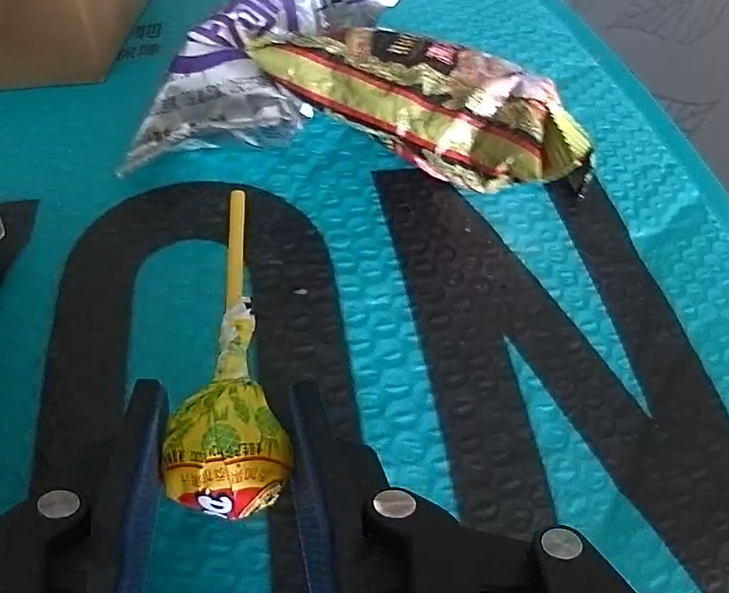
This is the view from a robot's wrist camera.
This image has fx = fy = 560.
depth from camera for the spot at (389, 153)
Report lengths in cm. The distance between the lens and the spot at (389, 153) is 19.2 cm.
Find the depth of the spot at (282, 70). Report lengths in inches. Looking through the camera, the spot at (282, 70) is about 5.8 in away.
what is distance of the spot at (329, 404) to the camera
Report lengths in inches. Relative to the camera, the spot at (329, 404) sits at a depth of 5.4 in.
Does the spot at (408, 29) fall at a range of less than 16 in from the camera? Yes
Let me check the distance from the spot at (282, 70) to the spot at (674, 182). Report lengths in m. From the spot at (282, 70) to the spot at (674, 182) it is 0.155 m.
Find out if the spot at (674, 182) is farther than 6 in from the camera Yes
